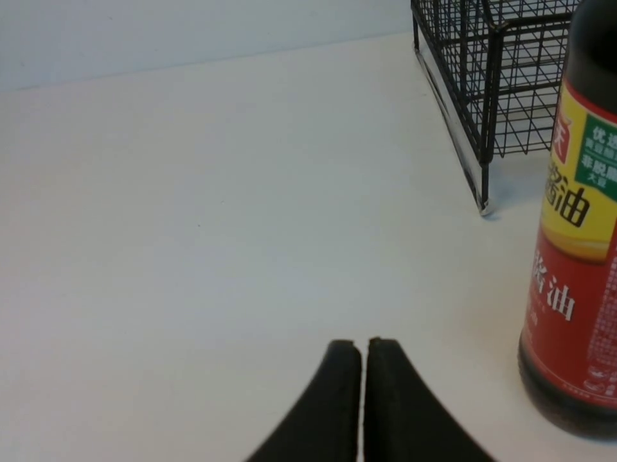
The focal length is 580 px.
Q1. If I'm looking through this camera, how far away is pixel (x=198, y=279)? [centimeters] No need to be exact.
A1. 35 centimeters

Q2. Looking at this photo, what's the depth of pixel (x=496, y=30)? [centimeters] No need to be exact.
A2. 28 centimeters

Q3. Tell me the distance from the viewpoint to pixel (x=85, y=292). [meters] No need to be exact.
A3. 0.36 meters

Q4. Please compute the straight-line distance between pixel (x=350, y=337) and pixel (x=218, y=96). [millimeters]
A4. 304 millimeters

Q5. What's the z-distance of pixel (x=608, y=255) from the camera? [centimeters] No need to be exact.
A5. 17 centimeters

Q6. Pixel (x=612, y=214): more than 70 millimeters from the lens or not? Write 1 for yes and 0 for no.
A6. 1

